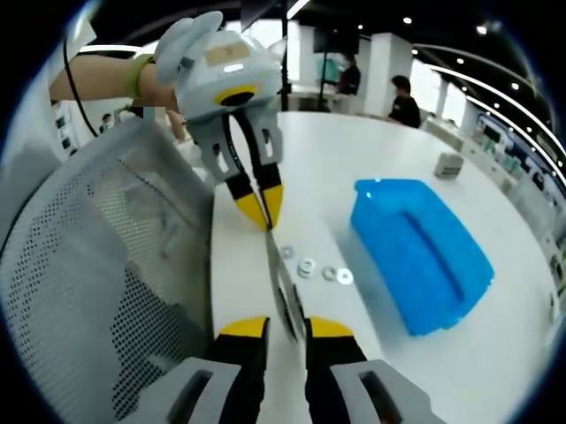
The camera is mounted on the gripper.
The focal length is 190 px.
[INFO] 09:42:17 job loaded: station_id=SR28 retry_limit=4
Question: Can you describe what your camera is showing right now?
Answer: A hand-held gripper with yellow-tipped fingers and my own gripper meet at a thin metallic object over a white table, with a few small metal rings, a blue plastic tray and a perforated light-coloured basket nearby.

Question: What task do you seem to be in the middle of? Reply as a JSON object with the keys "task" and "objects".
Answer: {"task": "handling a thin metallic object between two grippers above a table", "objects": ["thin metallic object", "small metal rings", "blue plastic tray", "perforated basket"]}

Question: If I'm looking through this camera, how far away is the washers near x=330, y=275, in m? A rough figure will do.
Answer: I'd say 0.17m.

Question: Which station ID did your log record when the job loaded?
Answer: SR28

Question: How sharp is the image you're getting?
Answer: Rather soft and blurry, with fisheye distortion.

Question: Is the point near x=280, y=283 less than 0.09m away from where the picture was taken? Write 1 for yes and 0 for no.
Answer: 0

